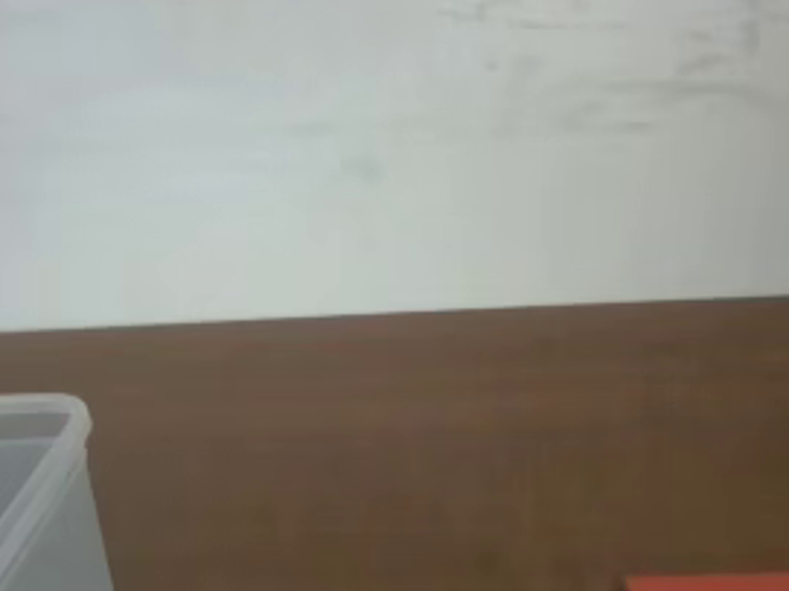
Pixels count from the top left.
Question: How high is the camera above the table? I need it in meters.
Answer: 0.247

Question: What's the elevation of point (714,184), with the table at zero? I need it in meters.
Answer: 0.076

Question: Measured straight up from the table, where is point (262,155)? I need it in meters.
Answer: 0.109

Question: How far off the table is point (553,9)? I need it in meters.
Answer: 0.182

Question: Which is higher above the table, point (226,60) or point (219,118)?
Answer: point (226,60)

